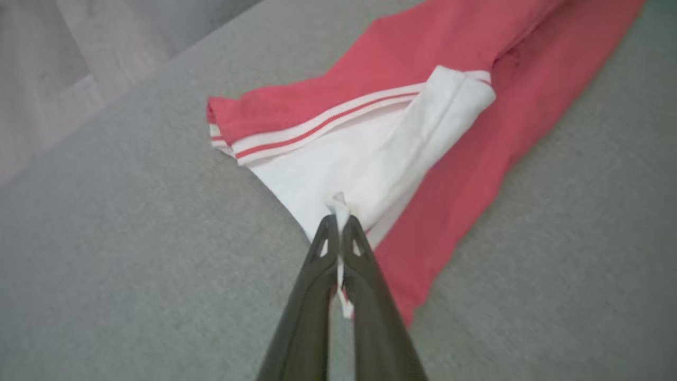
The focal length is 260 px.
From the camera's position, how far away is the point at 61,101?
2.524 feet

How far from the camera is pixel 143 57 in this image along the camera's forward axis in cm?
80.4

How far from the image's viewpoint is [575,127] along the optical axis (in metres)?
0.18

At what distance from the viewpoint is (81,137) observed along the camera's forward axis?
23.5 cm

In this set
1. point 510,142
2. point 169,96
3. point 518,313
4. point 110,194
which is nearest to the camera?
point 518,313

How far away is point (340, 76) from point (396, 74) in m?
0.04

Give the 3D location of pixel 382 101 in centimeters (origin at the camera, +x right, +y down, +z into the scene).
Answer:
(2.9, -6.7, 17.2)

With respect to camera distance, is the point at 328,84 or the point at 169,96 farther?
the point at 169,96

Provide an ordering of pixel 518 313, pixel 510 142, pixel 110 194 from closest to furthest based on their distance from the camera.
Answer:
pixel 518 313, pixel 510 142, pixel 110 194

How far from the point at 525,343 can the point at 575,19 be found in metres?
0.25

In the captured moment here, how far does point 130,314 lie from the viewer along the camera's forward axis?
0.16 meters

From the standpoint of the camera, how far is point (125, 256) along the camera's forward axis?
0.18 metres

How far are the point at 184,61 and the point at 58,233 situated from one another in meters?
0.19

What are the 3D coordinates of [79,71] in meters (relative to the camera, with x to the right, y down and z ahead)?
(-0.857, -0.433, 0.809)

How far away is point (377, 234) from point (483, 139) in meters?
0.10

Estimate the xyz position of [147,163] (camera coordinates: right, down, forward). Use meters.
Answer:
(-0.154, -0.031, 0.205)

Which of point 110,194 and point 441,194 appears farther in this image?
point 110,194

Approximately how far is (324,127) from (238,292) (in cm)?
12.0

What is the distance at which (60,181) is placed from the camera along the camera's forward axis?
0.710 feet

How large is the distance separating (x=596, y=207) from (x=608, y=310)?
2.59 inches

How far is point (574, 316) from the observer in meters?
0.15

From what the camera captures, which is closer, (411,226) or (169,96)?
(411,226)

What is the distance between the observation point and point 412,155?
0.14 metres
